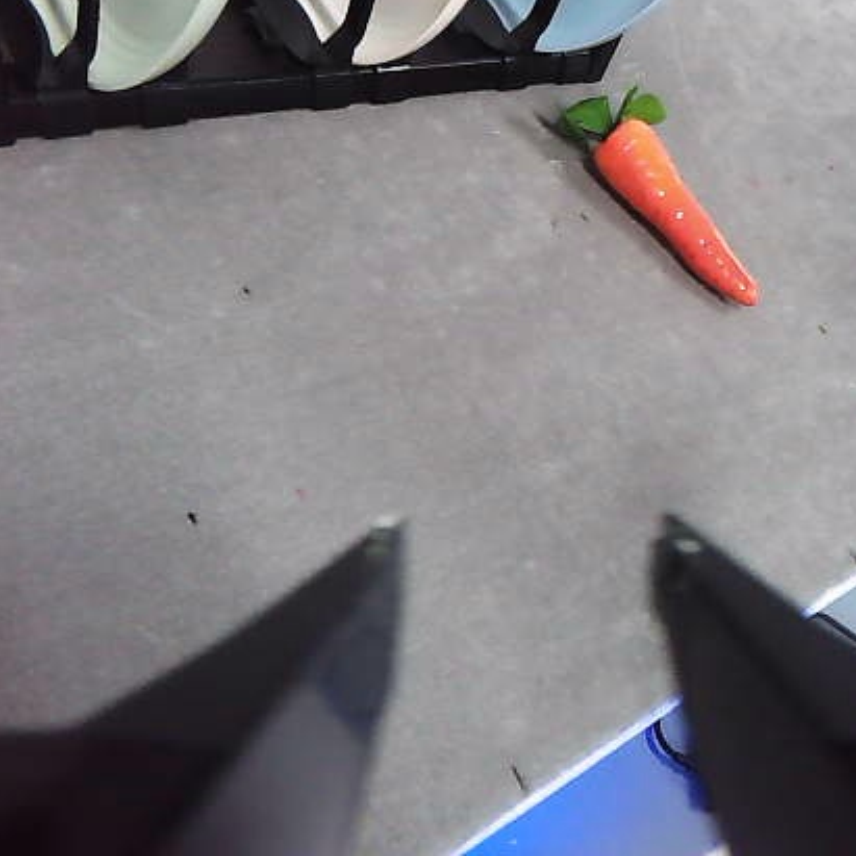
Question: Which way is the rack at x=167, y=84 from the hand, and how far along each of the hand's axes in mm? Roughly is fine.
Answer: Left: 187 millimetres / up: 33 millimetres / forward: 391 millimetres.

